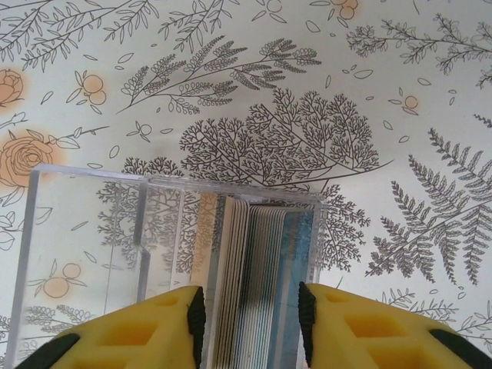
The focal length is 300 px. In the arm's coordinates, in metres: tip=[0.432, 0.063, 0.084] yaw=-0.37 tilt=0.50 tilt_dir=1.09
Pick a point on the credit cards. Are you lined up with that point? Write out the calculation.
Credit cards: at (261, 254)
Where the gripper would land: (244, 264)
Gap right in the picture ≈ 0.008 m
Gap up in the picture ≈ 0.004 m
Picture right, in the arm's axes = (cos(yaw), sin(yaw)) = (cos(-0.37), sin(-0.37)) = (0.932, -0.362)
Picture up, in the arm's axes = (-sin(yaw), cos(yaw)) = (0.362, 0.932)
Move = gap right * picture right + gap up * picture up = 0.008 * (0.932, -0.362) + 0.004 * (0.362, 0.932) = (0.009, 0.001) m
New position = tip + move = (0.432, 0.063) + (0.009, 0.001) = (0.441, 0.064) m
Length of the move = sqrt(0.009^2 + 0.001^2) = 0.009 m
Lined up (within 0.02 m)? 0.009 < 0.02, so yes
